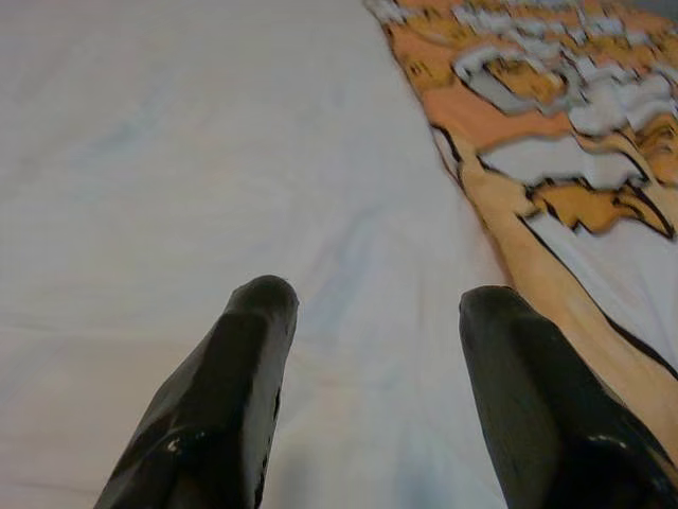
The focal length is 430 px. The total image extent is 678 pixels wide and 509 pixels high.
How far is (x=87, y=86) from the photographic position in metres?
0.370

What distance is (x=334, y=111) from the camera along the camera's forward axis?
40.8cm

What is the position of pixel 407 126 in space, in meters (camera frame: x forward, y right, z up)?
(0.404, 0.060, 0.120)

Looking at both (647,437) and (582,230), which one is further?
(582,230)

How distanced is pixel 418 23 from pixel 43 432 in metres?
0.666

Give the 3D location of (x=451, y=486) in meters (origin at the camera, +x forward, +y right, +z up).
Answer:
(0.184, 0.046, -0.098)

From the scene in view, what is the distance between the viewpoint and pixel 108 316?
0.208 metres

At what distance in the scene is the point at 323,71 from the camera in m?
0.479

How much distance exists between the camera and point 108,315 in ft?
0.685

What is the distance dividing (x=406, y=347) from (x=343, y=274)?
0.187 ft

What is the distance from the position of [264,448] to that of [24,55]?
1.559 ft

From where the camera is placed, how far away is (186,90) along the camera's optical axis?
15.53 inches

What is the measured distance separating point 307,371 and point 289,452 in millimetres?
38

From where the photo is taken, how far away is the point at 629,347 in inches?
8.47

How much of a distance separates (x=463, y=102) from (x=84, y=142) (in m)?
0.345

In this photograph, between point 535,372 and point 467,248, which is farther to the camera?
point 467,248

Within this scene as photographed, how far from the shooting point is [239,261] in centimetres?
24.8

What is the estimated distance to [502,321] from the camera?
0.083 metres

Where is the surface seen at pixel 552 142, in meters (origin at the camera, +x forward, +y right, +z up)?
(0.386, 0.187, 0.101)

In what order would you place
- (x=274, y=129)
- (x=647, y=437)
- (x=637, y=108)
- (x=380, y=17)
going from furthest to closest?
(x=380, y=17), (x=637, y=108), (x=274, y=129), (x=647, y=437)

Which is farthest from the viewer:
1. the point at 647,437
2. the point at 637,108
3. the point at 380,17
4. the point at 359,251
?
the point at 380,17

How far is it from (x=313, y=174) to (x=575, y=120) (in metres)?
0.285

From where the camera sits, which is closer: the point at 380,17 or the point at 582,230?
the point at 582,230
